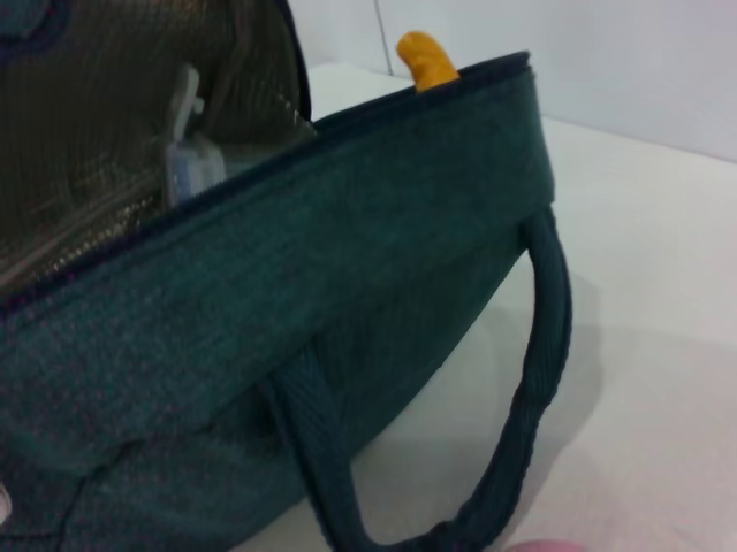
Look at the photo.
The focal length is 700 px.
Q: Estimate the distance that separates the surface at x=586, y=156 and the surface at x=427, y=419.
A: 238 mm
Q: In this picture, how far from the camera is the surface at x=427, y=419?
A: 317 mm
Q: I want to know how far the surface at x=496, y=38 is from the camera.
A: 514 mm
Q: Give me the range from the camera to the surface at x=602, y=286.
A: 360 mm
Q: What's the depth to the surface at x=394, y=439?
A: 311 mm
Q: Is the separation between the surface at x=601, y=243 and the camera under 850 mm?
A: yes
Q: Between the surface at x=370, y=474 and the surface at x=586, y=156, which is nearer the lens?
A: the surface at x=370, y=474
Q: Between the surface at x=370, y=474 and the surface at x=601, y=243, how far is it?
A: 188 mm
